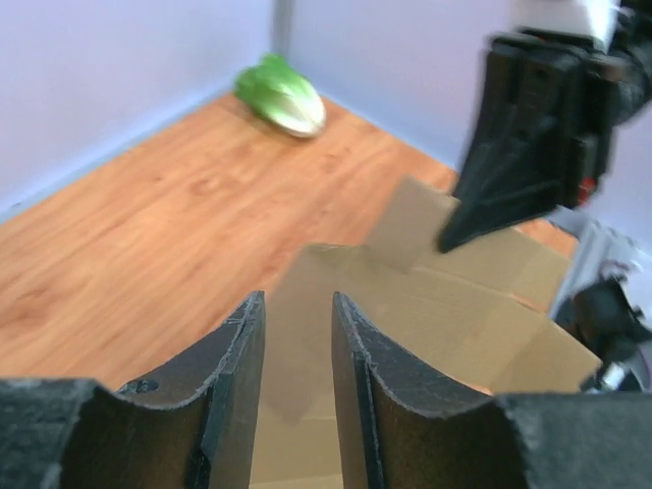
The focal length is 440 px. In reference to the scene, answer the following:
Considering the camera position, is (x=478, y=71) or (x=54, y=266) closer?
(x=54, y=266)

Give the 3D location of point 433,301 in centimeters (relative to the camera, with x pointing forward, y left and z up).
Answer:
(31.1, -7.4, -4.0)

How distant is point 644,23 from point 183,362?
321 mm

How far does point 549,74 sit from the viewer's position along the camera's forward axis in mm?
230

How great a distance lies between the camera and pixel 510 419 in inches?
1.29

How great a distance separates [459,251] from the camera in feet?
0.975

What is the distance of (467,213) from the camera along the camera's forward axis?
0.882 feet

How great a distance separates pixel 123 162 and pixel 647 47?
694 millimetres

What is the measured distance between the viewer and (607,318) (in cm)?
53.1

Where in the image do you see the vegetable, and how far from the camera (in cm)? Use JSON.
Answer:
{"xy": [281, 94], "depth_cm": 77.0}

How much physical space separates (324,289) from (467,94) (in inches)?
27.74

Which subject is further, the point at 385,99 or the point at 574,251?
the point at 385,99

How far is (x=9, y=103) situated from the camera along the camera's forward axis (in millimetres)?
561

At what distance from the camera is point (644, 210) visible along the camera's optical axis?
768 mm

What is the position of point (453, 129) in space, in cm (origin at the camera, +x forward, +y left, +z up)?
(87.5, -24.8, 22.4)

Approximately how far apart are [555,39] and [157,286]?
0.526m

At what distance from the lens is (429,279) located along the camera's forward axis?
29.7 centimetres

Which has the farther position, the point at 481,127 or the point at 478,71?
the point at 478,71
